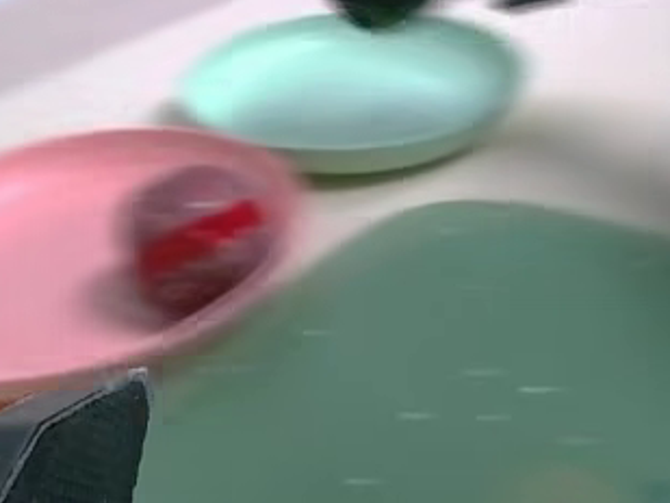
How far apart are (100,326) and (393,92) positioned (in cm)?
23.8

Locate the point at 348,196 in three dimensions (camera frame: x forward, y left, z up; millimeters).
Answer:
(410, -6, 25)

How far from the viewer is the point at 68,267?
0.374m

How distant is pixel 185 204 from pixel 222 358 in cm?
5.8

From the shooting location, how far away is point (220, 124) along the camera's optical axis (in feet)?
1.509

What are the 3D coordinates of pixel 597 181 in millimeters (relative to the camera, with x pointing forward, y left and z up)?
(400, -123, 33)

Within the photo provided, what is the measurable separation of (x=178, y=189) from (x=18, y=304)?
0.089 metres

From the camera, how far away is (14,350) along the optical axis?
1.076 feet

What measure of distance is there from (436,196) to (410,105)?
0.100 meters

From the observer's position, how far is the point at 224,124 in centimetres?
46.2

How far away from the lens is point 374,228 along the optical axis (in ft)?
1.253

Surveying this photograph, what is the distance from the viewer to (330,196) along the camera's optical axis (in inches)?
16.21

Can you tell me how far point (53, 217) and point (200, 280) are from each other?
120mm

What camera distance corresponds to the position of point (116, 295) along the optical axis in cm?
35.5

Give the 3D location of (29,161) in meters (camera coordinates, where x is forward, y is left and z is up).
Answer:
(0.429, 0.149, 0.043)

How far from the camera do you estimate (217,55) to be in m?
0.520

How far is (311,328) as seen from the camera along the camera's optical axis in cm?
32.6
